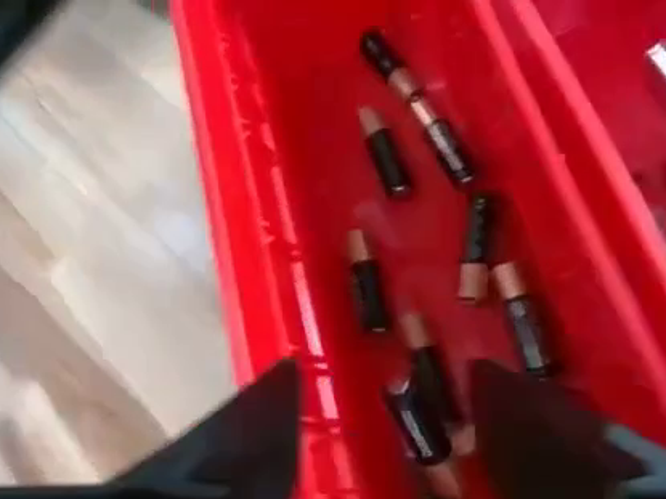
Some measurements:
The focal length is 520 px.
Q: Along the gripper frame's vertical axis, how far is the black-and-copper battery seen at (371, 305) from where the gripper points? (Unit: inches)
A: 1.3 down
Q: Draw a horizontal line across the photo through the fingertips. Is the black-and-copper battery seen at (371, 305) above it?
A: yes
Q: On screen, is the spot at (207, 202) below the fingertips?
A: no
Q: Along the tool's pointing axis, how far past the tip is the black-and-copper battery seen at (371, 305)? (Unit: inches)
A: 4.7
